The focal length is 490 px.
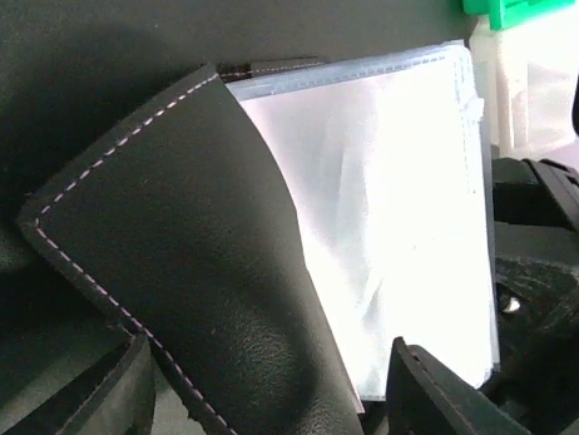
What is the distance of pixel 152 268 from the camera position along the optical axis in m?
0.093

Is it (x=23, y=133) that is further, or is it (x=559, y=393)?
(x=559, y=393)

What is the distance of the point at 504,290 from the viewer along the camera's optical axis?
14.2cm

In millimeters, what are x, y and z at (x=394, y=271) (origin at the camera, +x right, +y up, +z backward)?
(27, -14, -128)

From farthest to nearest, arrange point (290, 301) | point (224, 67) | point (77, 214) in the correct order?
point (224, 67)
point (290, 301)
point (77, 214)

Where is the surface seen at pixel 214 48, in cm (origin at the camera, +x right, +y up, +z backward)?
(-2.2, 4.9, -14.0)

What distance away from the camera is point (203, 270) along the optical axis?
98 millimetres

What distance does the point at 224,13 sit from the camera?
0.471 feet

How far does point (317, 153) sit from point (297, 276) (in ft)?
0.099

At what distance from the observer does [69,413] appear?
0.064m

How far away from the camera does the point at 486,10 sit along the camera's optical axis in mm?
379

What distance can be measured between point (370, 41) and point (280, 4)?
0.082 metres

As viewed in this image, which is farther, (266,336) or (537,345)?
(537,345)

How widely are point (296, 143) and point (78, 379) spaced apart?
7.1 centimetres

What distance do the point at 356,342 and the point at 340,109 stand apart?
6.0cm

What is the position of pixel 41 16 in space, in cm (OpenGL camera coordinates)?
(-5.0, 4.0, -9.4)

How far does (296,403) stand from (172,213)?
46 millimetres

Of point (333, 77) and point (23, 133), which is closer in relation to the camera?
point (23, 133)

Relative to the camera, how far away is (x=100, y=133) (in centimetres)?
10.9

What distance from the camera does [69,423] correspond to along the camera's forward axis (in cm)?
6.1

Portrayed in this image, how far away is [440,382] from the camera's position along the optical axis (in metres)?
0.075

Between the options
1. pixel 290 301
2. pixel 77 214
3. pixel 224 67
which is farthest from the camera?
pixel 224 67

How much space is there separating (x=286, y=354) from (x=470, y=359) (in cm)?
5.9
